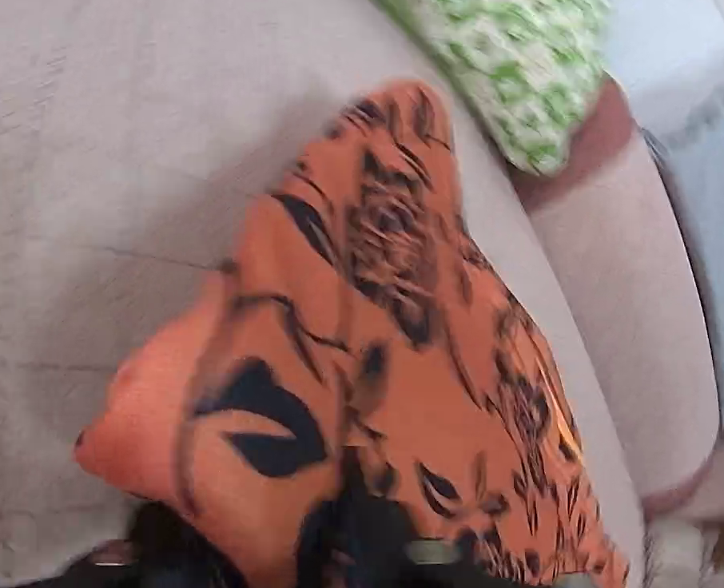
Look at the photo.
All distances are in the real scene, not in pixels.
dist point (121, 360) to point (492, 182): 45.1 cm
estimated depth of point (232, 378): 9.9 cm
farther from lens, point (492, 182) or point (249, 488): point (492, 182)
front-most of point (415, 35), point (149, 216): point (149, 216)
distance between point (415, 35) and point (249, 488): 46.2 cm
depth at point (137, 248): 13.4 cm
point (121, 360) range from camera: 11.8 cm
